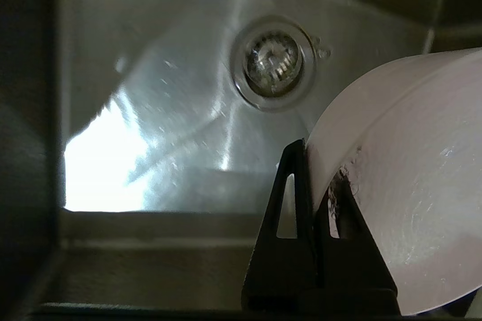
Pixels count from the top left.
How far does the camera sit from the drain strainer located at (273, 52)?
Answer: 0.366 m
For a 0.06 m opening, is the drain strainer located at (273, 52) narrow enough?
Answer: no
